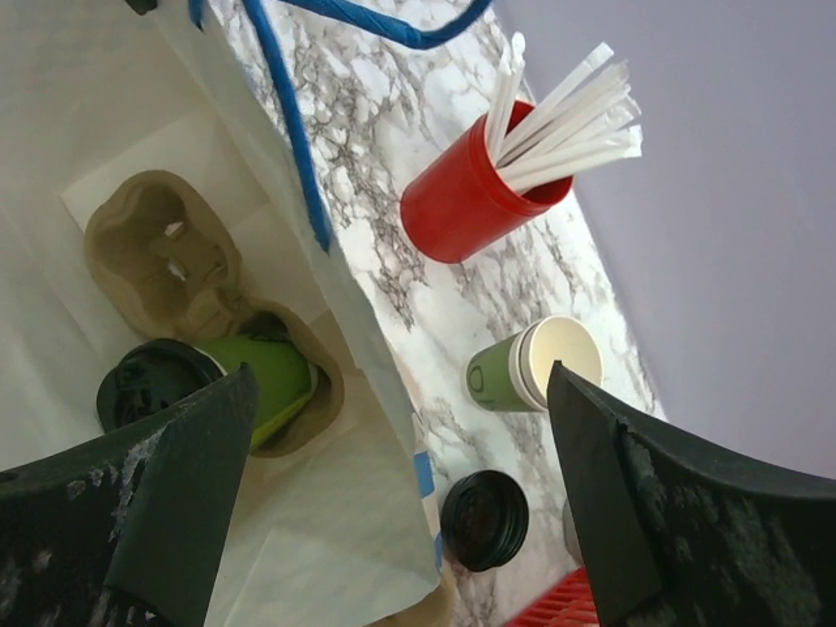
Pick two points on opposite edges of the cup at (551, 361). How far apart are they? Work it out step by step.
Physical size ~ 13.1 cm
Edge pixels: (473, 400), (594, 340)
Size in the image = sqrt((594 - 473)**2 + (400 - 340)**2) = 135 px
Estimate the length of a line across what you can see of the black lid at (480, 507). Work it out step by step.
Physical size ~ 9.0 cm
Edge pixels: (471, 475), (498, 564)
Size in the image = sqrt((498 - 471)**2 + (564 - 475)**2) = 93 px
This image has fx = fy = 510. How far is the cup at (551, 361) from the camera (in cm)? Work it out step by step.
Distance from the camera = focal length * physical size / size in the image = 510 * 13.1 / 135 = 49.5 cm
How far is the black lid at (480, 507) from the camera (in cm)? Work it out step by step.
Distance from the camera = focal length * physical size / size in the image = 510 * 9.0 / 93 = 49.4 cm
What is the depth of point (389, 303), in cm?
52.5
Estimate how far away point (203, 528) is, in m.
0.11
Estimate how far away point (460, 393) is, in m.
0.54
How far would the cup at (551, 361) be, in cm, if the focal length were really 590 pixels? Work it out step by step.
Distance from the camera = focal length * physical size / size in the image = 590 * 13.1 / 135 = 57.3 cm
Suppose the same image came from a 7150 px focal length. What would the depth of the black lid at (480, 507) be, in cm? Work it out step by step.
Distance from the camera = focal length * physical size / size in the image = 7150 * 9.0 / 93 = 691.9 cm
